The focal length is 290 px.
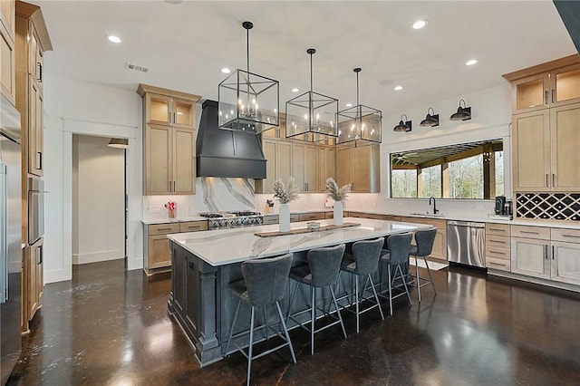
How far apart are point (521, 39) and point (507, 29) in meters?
0.41

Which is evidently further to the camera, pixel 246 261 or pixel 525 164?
pixel 525 164

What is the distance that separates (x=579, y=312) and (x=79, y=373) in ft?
16.7

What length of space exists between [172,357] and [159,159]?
11.8 ft

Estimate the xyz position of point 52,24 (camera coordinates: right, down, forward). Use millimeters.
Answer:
(-2533, -1800, 3055)

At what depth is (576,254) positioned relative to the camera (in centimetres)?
392

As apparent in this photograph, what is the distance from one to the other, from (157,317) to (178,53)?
323 cm

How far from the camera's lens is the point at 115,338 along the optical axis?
2764 mm

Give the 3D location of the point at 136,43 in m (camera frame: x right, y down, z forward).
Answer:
(-1.85, -1.79, 3.45)

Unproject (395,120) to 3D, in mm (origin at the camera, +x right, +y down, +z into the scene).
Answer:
(2433, -1681, 6609)

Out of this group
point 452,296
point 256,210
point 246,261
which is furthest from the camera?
point 256,210

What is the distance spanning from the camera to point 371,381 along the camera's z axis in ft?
7.06

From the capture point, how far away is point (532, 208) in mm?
4637

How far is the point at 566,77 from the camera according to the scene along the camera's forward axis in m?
4.32

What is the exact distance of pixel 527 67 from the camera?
426 centimetres

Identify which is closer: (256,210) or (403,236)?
(403,236)

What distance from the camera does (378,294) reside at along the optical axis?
12.4 feet

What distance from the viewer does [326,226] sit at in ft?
13.3

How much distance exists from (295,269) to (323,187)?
15.6 ft

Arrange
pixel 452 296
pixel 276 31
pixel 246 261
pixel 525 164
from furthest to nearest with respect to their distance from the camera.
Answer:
pixel 525 164 → pixel 452 296 → pixel 276 31 → pixel 246 261

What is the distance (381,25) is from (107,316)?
443cm

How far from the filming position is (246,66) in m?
4.11

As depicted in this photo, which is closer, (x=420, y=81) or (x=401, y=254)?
(x=401, y=254)
